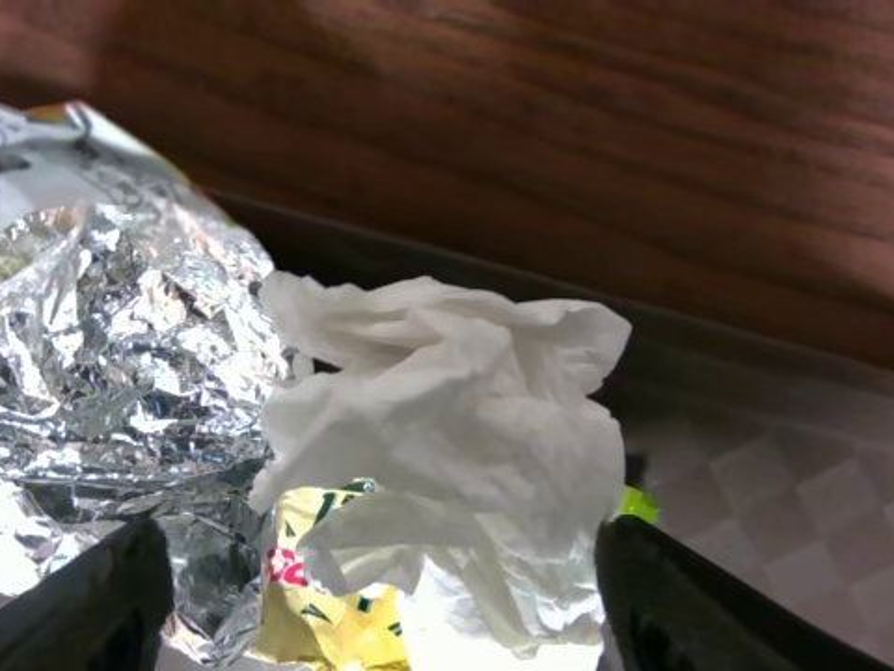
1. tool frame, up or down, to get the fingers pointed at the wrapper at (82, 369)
Up
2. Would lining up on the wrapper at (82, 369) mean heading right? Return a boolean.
False
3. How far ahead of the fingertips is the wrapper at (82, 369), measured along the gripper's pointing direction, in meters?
0.009 meters
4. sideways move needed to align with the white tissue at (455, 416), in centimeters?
Right: 1.1 centimeters
